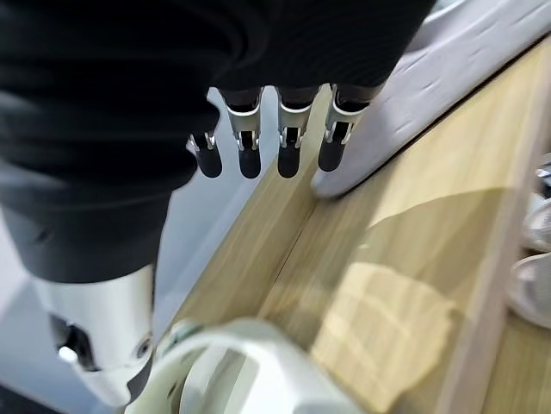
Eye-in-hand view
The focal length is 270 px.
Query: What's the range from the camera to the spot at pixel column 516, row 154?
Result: Estimated at 13.9 centimetres.
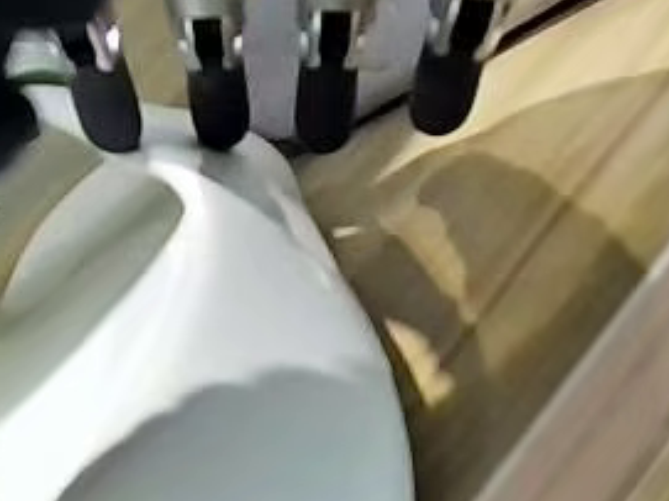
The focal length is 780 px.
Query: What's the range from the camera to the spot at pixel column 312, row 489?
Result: Estimated at 9.0 centimetres.
